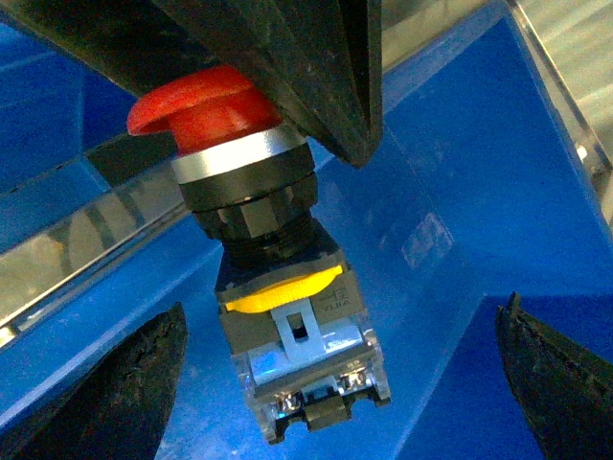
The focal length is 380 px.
planar end effector move to the red button: 2.6 centimeters left, then 5.4 centimeters up
